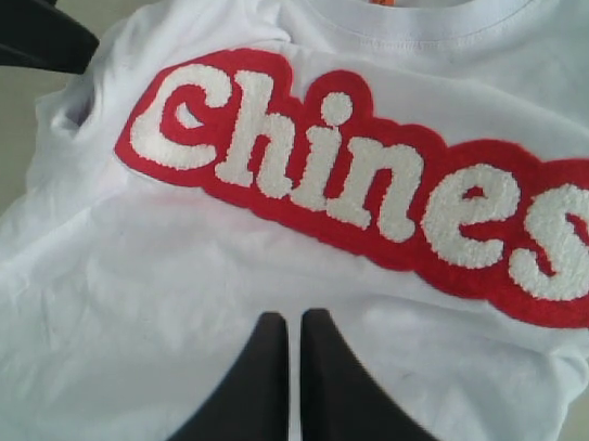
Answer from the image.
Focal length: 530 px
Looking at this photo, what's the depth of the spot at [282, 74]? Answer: 296 millimeters
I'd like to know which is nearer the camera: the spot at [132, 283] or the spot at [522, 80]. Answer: The spot at [522, 80]
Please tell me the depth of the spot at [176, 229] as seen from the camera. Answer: 314 millimeters
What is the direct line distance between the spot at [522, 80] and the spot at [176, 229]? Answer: 205 millimeters
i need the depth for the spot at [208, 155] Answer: 307 millimeters
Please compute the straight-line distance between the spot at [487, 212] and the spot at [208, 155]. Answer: 155 millimeters
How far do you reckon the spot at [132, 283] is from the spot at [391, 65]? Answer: 194 millimeters
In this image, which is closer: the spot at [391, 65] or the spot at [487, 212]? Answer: The spot at [487, 212]
